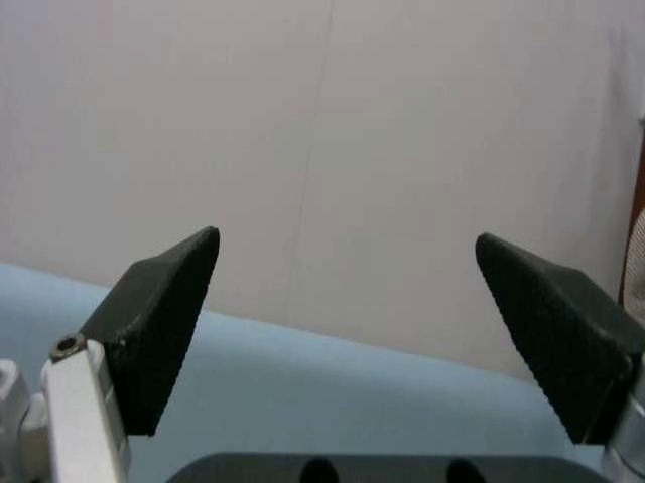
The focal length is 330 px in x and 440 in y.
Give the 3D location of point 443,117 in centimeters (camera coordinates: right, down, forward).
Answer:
(28.5, -22.2, 74.6)

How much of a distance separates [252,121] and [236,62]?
0.10m

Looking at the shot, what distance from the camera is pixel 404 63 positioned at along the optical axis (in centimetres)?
73.4

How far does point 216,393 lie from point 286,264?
0.25 meters

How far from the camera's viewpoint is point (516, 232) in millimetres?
770

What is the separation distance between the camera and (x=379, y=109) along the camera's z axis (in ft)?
2.41

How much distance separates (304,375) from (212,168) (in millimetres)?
374

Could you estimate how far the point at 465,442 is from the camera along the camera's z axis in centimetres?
61.9

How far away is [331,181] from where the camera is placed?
2.393 feet

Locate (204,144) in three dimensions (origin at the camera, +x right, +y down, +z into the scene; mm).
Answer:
(-244, -161, 685)

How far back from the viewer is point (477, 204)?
76.0 centimetres

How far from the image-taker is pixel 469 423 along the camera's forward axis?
617 millimetres

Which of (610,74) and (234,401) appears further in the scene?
(610,74)

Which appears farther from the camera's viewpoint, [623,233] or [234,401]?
[623,233]

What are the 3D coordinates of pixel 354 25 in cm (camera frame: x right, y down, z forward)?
(7.6, -36.6, 71.8)

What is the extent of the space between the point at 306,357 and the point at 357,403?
10.9cm

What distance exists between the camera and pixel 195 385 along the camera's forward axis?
22.01 inches

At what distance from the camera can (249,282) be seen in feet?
2.31

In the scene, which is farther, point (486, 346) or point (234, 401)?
point (486, 346)

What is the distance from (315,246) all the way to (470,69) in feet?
1.52

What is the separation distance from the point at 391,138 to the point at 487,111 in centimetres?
23.2
